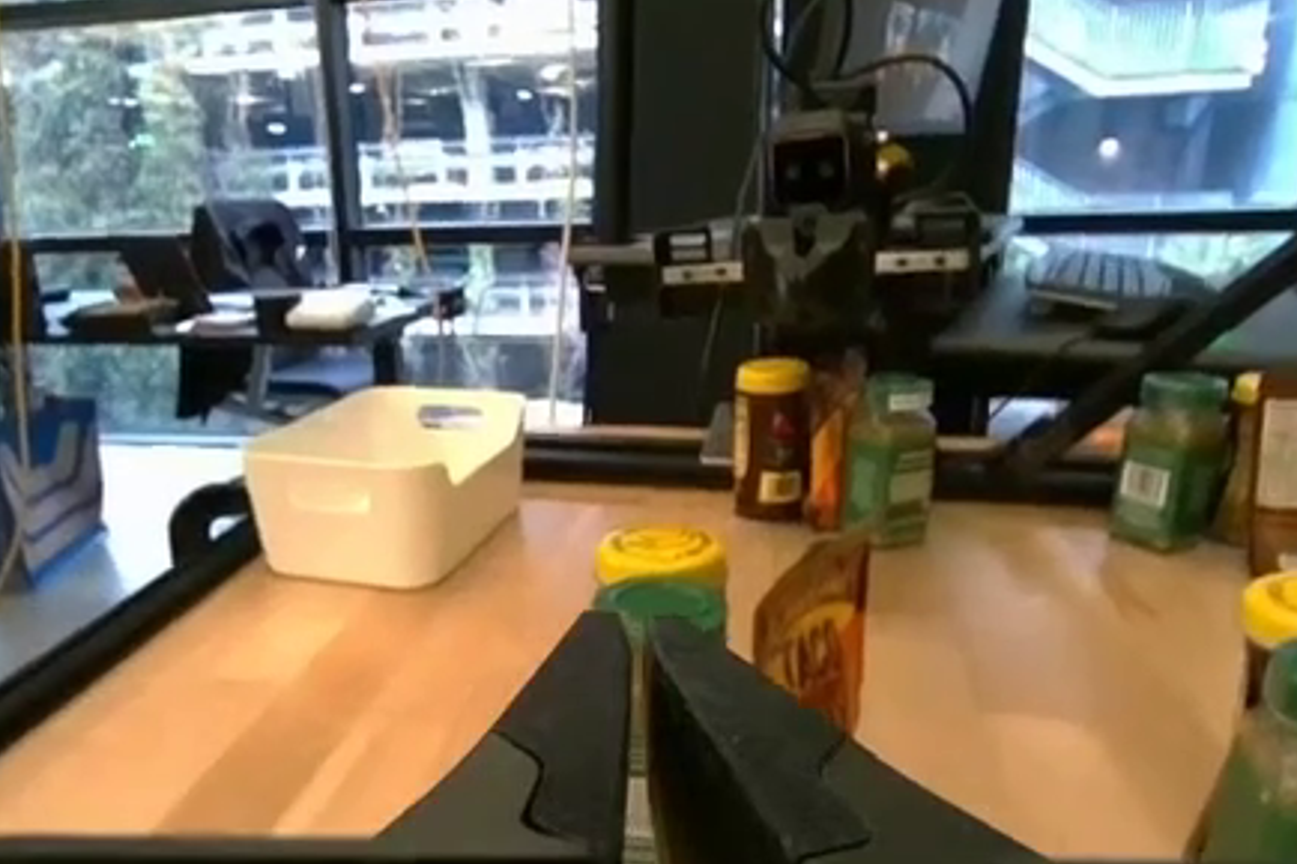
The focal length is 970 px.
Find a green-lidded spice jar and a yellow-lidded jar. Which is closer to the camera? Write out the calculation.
Green-lidded spice jar: at (892, 434), depth ≈ 60.4 cm
Yellow-lidded jar: at (673, 554), depth ≈ 34.9 cm
Comparison: 34.9 < 60.4
Closer to the camera: yellow-lidded jar
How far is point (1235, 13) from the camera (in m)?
2.96
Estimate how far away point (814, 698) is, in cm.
35.0
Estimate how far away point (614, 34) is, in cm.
113.3
